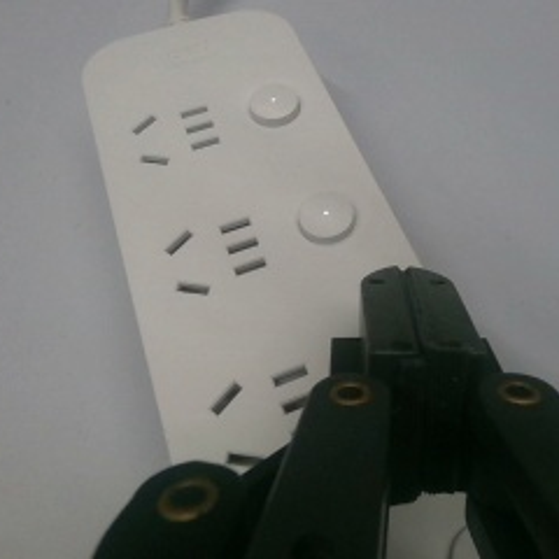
1. Tell me the width of the round white button @ (327, 213) in the real world.
0.6 in.
2. Where along the depth axis is the round white button @ (327, 213), counting from the camera?
5.1 in.
